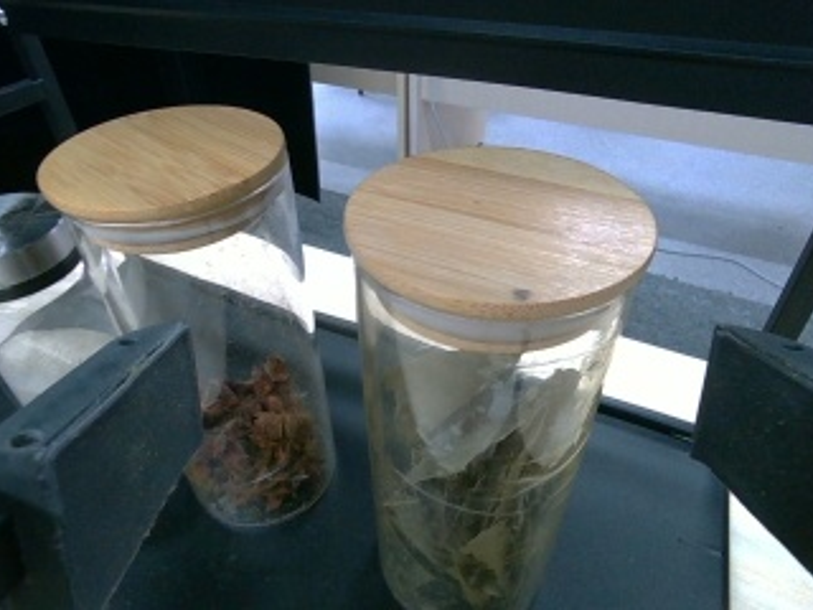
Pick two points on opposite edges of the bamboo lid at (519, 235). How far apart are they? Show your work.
Real span ≈ 6.4 cm
Edge pixels: (345, 225), (657, 243)
Apparent span = √((657 - 345)² + (243 - 225)²) = 313 px
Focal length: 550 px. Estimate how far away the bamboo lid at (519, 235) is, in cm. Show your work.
Distance = focal length × real span / apparent span = 550 × 6.4 / 313 = 11.2 cm
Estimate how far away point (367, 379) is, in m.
0.15
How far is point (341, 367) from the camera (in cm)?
30.6
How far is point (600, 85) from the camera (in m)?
0.19
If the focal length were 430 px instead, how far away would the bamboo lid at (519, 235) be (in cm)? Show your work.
Distance = focal length × real span / apparent span = 430 × 6.4 / 313 = 8.8 cm
